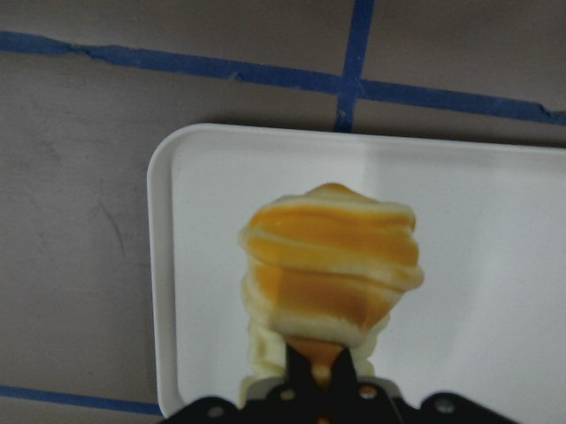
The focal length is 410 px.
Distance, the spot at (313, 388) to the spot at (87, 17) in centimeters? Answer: 21.0 cm
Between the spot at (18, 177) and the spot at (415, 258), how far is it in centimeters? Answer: 22.8 cm
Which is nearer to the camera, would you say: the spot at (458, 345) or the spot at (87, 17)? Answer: the spot at (87, 17)
